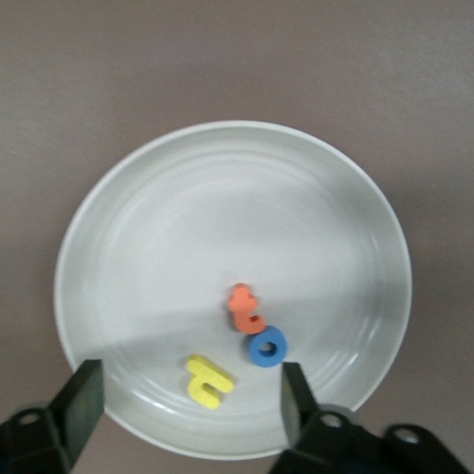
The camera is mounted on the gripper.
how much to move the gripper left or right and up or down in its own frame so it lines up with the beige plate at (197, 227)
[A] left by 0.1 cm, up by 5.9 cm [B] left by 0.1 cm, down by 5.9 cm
A
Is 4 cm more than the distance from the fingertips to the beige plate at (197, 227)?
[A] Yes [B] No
B
